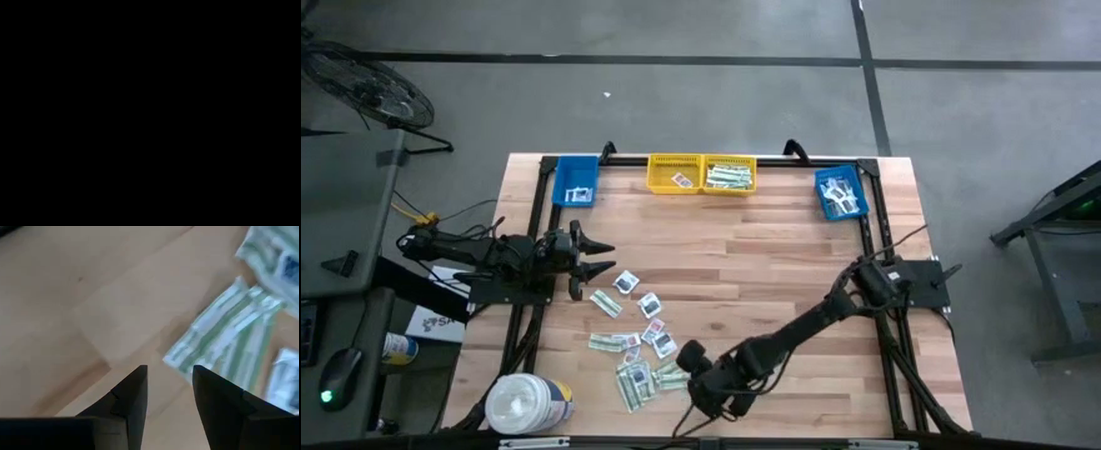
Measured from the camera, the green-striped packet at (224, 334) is 0.148 meters away.
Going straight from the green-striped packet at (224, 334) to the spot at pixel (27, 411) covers 0.135 meters.
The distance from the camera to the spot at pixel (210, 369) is 0.145 meters.
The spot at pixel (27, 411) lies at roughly 0.108 meters from the camera.
